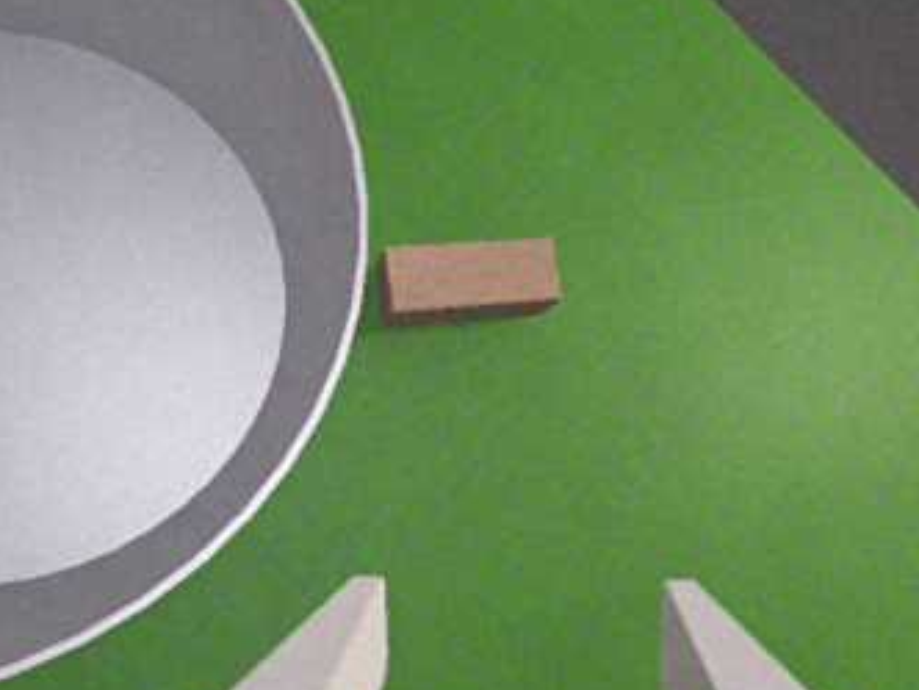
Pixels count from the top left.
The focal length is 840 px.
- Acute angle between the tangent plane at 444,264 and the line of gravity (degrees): 90
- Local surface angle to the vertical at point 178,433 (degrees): 90
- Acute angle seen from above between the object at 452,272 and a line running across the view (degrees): 8
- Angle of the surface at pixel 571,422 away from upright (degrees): 90
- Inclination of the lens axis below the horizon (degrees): 73
